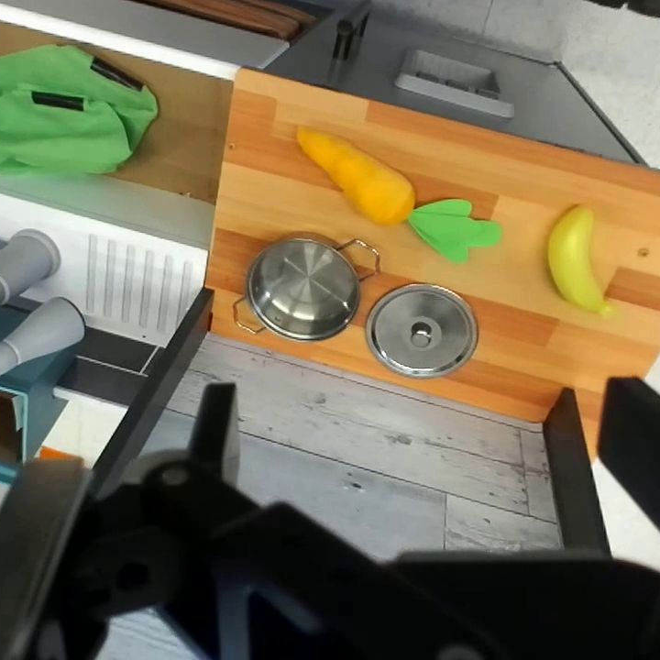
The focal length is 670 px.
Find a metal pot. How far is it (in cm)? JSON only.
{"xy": [302, 291], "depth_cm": 59.6}
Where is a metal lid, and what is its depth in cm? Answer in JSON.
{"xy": [421, 324], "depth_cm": 59.9}
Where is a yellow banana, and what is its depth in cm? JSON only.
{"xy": [571, 271], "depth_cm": 51.7}
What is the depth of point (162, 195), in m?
0.690
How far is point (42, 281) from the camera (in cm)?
65.4
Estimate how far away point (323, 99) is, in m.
0.518
